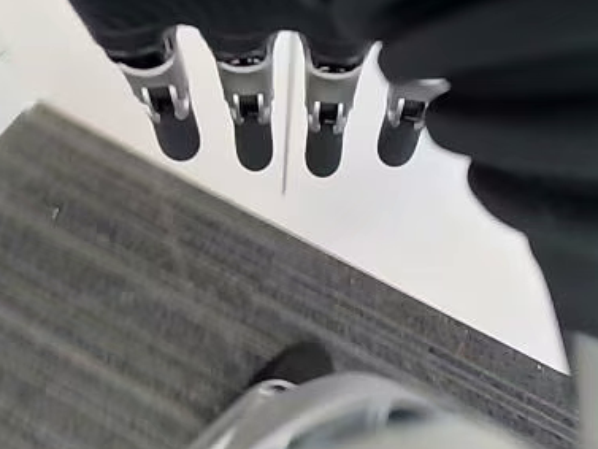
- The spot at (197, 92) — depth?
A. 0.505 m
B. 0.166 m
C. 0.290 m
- A
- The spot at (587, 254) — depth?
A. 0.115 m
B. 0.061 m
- B
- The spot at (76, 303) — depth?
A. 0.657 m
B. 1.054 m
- A
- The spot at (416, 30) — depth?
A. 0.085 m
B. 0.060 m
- B
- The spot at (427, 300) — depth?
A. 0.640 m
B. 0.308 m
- A
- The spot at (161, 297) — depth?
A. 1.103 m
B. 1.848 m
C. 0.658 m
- C
